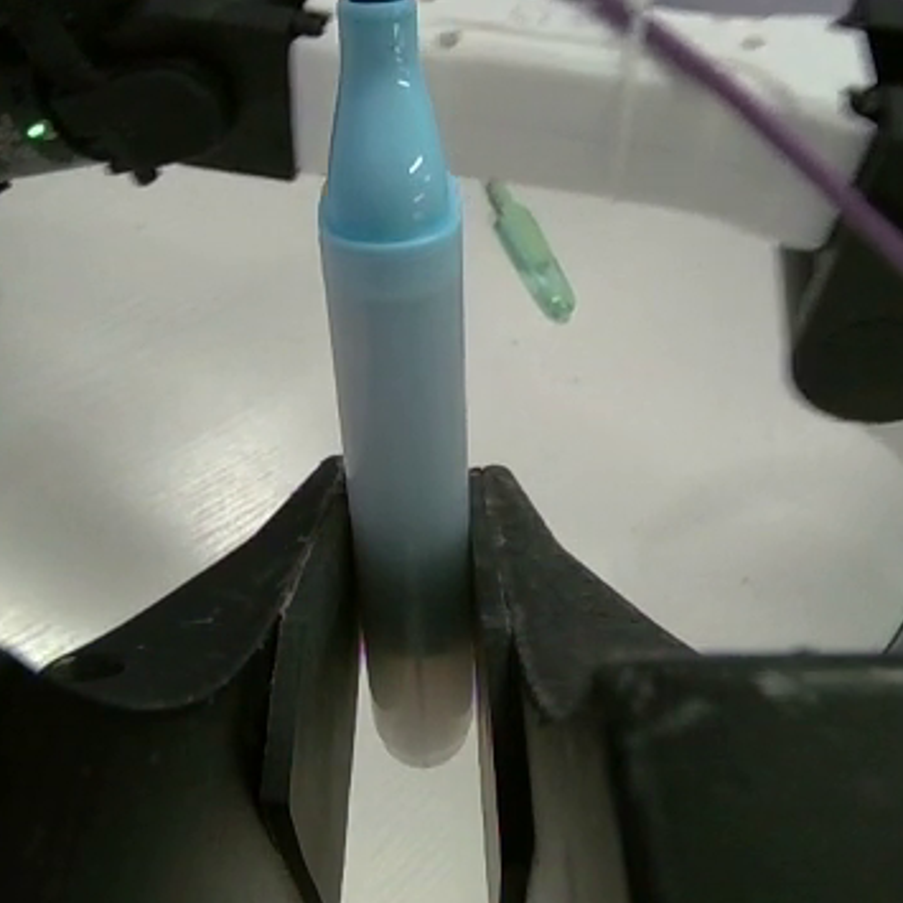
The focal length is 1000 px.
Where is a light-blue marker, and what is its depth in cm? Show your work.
Position in the image: (390, 204)
Endpoints: (335, 348), (465, 345)
Size in the image = √((465 − 335)² + (348 − 345)²) = 130 px
True size ≈ 1.3 cm
Depth = focal length × true size ÷ size in the image = 1000 × 1.3 ÷ 130 = 10.0 cm
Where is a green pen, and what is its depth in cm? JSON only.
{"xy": [527, 245], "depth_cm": 65.0}
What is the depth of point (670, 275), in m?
0.706
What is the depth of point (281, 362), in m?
0.531
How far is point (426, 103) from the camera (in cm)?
9.4
